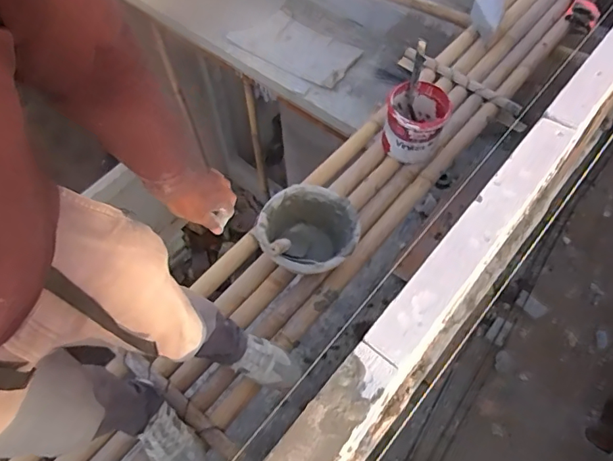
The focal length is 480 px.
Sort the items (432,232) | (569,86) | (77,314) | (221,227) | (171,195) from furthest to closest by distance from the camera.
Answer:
(432,232), (569,86), (221,227), (171,195), (77,314)

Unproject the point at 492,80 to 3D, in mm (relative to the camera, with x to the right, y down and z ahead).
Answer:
(672, -544, 1731)

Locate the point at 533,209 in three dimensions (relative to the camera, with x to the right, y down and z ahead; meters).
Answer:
(0.751, -0.069, 1.586)

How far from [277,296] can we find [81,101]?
936 mm

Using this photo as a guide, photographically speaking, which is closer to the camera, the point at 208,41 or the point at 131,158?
the point at 131,158

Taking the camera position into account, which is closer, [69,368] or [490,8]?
[69,368]

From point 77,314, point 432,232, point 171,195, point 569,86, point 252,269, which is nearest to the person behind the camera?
point 77,314

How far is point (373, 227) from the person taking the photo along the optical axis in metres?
1.425

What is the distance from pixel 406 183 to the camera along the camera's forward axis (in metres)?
1.487

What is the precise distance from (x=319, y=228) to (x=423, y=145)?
1.366 feet

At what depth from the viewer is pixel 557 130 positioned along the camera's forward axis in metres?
0.929

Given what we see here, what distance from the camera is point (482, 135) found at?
2.356 meters

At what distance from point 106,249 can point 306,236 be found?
33.31 inches

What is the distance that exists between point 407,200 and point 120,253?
1.032 m

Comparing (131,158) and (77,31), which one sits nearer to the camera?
(77,31)

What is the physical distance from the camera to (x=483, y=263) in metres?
1.005

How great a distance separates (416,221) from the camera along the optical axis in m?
2.143

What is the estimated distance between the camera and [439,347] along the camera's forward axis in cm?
133.9

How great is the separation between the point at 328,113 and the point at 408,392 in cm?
152.4

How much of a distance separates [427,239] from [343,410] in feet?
4.589

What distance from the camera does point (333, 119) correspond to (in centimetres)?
241.6

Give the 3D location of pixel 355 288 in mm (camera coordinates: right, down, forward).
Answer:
(200, 238, 1954)

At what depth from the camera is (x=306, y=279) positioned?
4.399 feet
